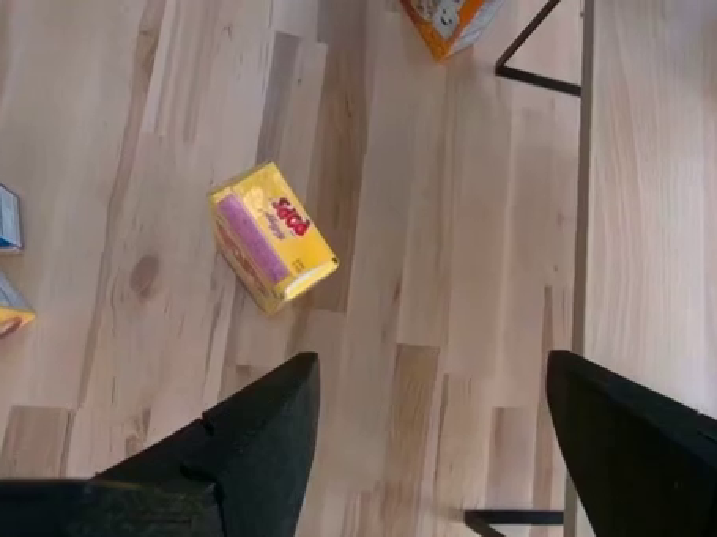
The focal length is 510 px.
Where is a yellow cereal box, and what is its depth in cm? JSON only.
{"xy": [271, 243], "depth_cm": 27.8}
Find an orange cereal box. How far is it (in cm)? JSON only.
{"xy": [446, 25], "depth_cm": 43.2}
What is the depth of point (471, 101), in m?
0.471
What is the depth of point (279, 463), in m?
0.079
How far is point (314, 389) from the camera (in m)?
0.097
